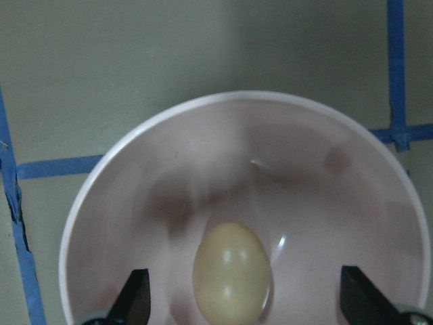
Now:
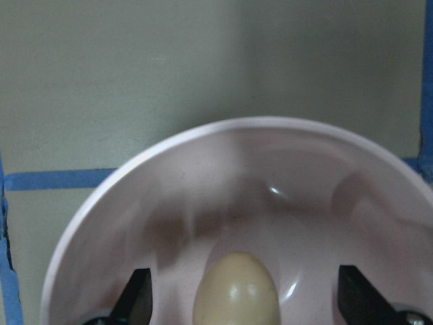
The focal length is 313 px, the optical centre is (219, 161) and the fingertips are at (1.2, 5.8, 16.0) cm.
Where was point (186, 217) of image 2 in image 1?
[182, 194]
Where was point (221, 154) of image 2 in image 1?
[210, 132]
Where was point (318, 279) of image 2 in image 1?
[305, 243]
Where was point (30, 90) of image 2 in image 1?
[35, 87]
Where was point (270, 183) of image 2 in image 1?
[256, 157]
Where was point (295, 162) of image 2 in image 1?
[278, 136]
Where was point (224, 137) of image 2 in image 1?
[213, 110]
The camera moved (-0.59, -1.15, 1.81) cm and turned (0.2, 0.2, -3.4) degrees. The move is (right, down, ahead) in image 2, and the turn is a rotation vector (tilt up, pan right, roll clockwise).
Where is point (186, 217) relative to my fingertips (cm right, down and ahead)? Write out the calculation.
Match in image 1: (182, 194)
Lens distortion: small
Corrected for the turn = (182, 194) rotated by (-0.2, -0.2, 3.4) degrees = (179, 193)
Shift in y = 193 - 217 = -24 px
Pixels from centre = 193 - 161 = 32 px
Depth = (focal length × move down - pixels from centre × move ahead) / shift = (313 × (-1.15) - 32 × 1.81) / (-24) = (-359.95 - 57.92) / (-24) = -417.87 / (-24) = 17.4 cm
Right of the camera = (x - centre x) × depth / focal length = (186 - 219) × 17.4 / 313 = -1.8 cm
Down from the camera = (y - centre y) × depth / focal length = (217 - 161) × 17.4 / 313 = 3.1 cm
Offset = (right, down, depth) - fingertips = (-1.8, 3.1, 17.4) - (1.2, 5.8, 16.0) = (-3.0, -2.7, 1.4) cm
Would closing now pinch that exact spot? no
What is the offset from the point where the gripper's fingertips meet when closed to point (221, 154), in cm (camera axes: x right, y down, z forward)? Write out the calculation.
Match in image 1: (210, 132)
Lens distortion: small
Corrected for the turn = (210, 132) rotated by (-0.2, -0.2, 3.4) degrees = (211, 133)
Shift in y = 133 - 154 = -21 px
Pixels from centre = 133 - 161 = -28 px
Depth = (focal length × move down - pixels from centre × move ahead) / shift = (313 × (-1.15) - (-28) × 1.81) / (-21) = (-359.95 - (-50.68)) / (-21) = -309.27 / (-21) = 14.7 cm
Right of the camera = (x - centre x) × depth / focal length = (221 - 219) × 14.7 / 313 = 0.1 cm
Down from the camera = (y - centre y) × depth / focal length = (154 - 161) × 14.7 / 313 = -0.3 cm
Offset = (right, down, depth) - fingertips = (0.1, -0.3, 14.7) - (1.2, 5.8, 16.0) = (-1.1, -6.1, -1.3) cm
Would closing now pinch that exact spot? no
